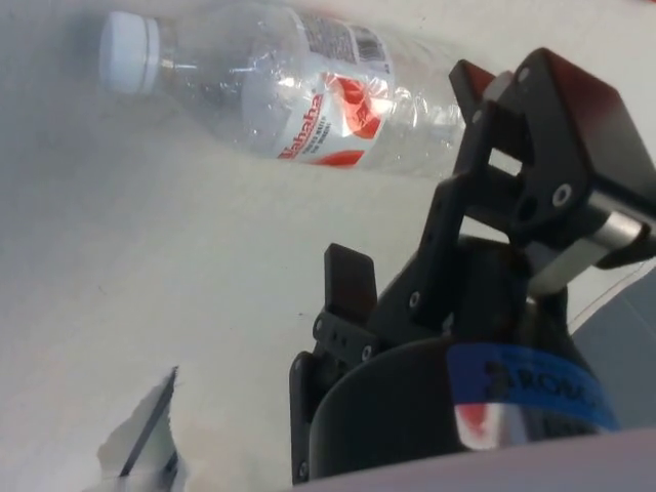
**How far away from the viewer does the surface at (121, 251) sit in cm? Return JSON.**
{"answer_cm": 37.6}

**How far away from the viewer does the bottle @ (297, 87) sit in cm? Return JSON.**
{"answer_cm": 26.5}

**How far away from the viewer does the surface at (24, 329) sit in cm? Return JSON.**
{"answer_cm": 39.4}

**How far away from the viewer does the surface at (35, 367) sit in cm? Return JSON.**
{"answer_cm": 42.2}

